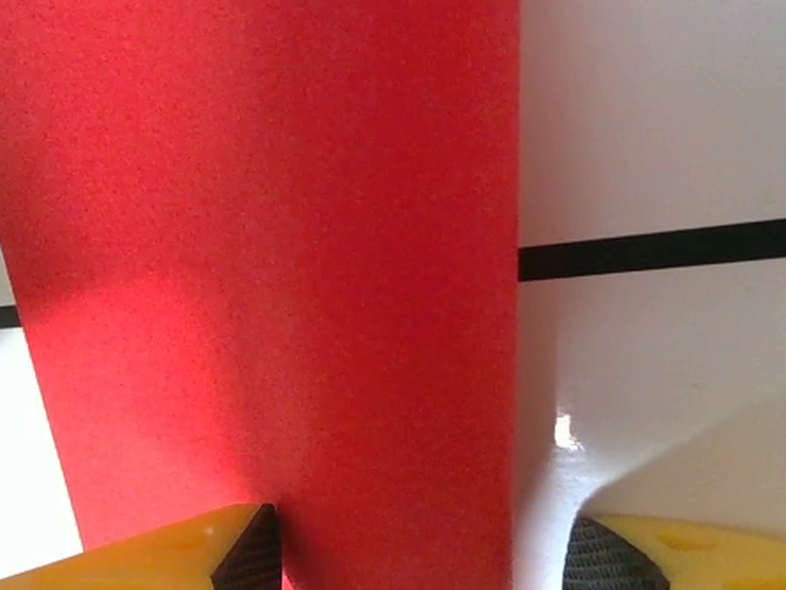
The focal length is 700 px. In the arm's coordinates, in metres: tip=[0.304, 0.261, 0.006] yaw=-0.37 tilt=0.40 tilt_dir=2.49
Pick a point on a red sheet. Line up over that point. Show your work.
Red sheet: pixel (237, 60)
Going straight down, the gripper lands at: (437, 535)
Offset right in the picture: about -0.022 m
Offset up in the picture: about 0.061 m
Picture right, in the arm's axes = (cos(yaw), sin(yaw)) = (cos(-0.37), sin(-0.37)) = (0.932, -0.362)
Picture up, in the arm's axes = (-sin(yaw), cos(yaw)) = (0.362, 0.932)
Move = offset right * picture right + offset up * picture up = -0.022 * (0.932, -0.362) + 0.061 * (0.362, 0.932) = (0.002, 0.065) m
Target = tip + move = (0.304, 0.261) + (0.002, 0.065) = (0.306, 0.326) m
Length of the move = sqrt(0.002^2 + 0.065^2) = 0.065 m
Lined up before the move (within 0.02 m)? 0.065 >= 0.02, so no
